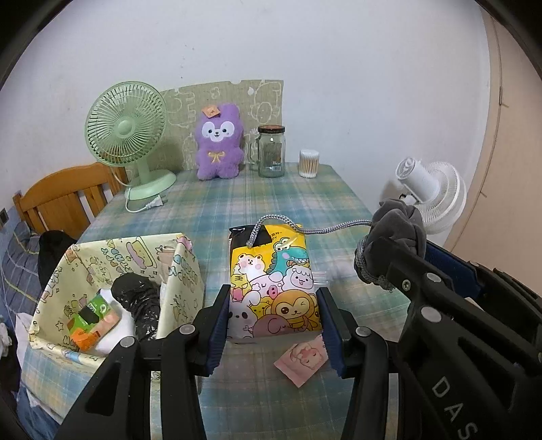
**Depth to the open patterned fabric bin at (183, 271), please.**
Approx. 189 mm

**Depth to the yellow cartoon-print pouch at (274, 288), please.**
Approx. 109 mm

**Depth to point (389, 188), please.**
Approx. 760 mm

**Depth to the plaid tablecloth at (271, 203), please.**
Approx. 452 mm

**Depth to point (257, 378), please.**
Approx. 183 mm

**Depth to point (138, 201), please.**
Approx. 473 mm

